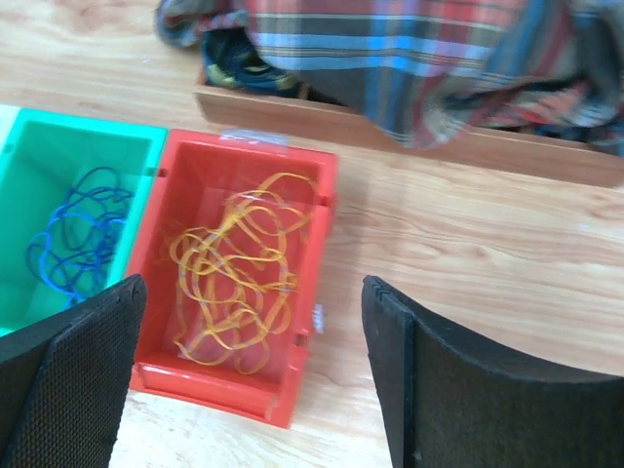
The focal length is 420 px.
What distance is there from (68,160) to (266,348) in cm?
22.8

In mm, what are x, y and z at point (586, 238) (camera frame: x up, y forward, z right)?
(-3, 347, 213)

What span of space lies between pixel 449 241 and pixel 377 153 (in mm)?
95

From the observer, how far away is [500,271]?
1.114 feet

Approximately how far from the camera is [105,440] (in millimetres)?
107

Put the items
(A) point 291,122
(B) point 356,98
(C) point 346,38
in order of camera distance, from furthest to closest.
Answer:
(A) point 291,122 > (B) point 356,98 > (C) point 346,38

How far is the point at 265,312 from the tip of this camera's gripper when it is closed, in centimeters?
18.4

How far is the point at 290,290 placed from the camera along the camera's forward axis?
33.0cm

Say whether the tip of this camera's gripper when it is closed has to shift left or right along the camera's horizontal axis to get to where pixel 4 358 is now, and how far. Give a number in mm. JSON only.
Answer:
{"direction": "left", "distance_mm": 34}

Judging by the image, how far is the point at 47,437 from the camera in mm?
78

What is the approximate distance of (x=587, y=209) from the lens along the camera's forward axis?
354 millimetres

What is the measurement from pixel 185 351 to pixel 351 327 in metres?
0.129

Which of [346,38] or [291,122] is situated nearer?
[346,38]

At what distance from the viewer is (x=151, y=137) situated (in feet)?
0.936

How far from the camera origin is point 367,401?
311mm

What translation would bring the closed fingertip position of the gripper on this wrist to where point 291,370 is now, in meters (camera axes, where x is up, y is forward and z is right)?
(-0.062, 0.098, 0.008)

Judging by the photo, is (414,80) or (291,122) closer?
(414,80)

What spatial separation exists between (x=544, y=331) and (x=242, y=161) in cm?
25.5

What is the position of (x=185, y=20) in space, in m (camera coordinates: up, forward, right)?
(0.174, 0.332, -0.103)

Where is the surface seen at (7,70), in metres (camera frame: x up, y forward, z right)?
(0.168, 0.398, -0.313)

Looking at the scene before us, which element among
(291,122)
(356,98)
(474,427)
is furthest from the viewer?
(291,122)

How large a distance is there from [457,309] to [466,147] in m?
0.126

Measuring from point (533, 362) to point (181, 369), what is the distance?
24.7 centimetres

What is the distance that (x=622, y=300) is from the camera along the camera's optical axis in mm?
333

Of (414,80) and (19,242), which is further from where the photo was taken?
(19,242)

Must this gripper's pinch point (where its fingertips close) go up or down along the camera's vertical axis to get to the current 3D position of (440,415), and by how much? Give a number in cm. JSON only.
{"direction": "down", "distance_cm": 1.7}

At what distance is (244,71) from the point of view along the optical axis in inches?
13.77
